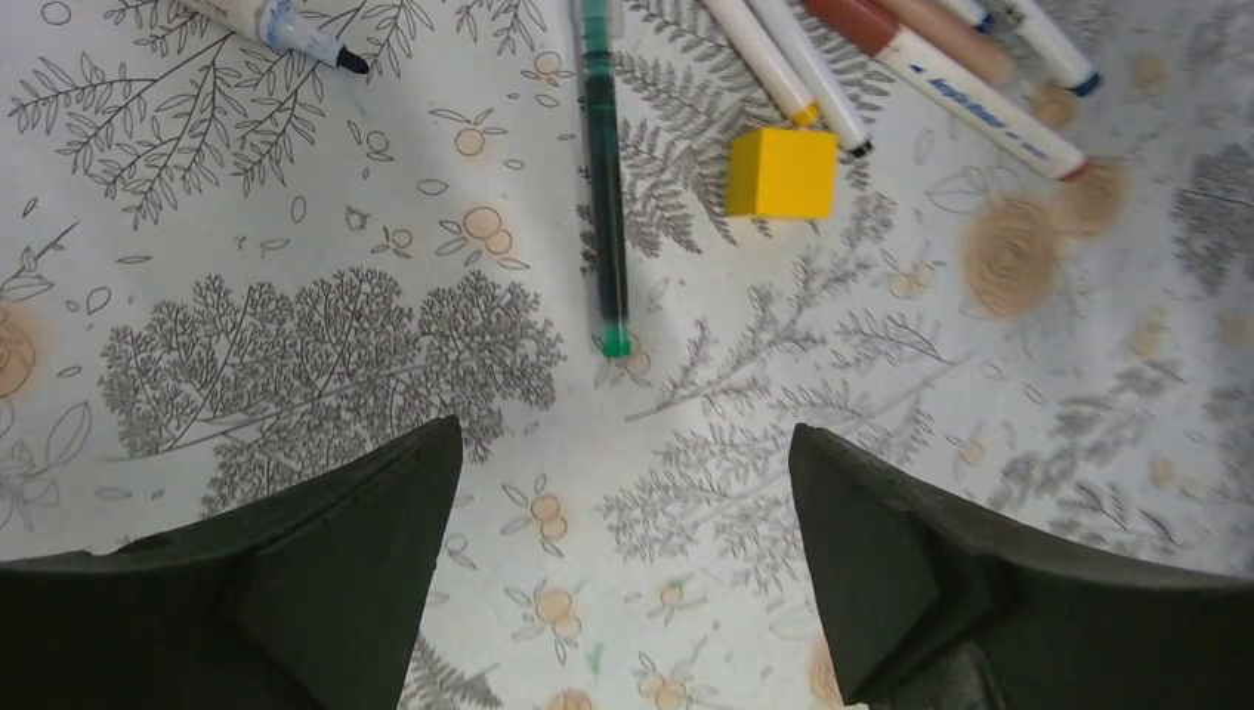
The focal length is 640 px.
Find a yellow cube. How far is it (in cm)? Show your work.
Position in the image: (781, 181)
Edge pixels: (729, 169), (834, 177)
Size in pixels = √((834 - 729)² + (177 - 169)²) = 105 px
Actual size ≈ 3.2 cm
Distance from the camera = focal length · actual size / size in pixels = 640 · 3.2 / 105 = 19.5 cm
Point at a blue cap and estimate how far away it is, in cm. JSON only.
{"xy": [1090, 82], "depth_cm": 21.7}
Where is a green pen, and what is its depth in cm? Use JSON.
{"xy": [598, 58], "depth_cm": 18.8}
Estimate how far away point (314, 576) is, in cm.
8.6
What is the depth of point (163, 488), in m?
0.189
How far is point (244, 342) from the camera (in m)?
0.187
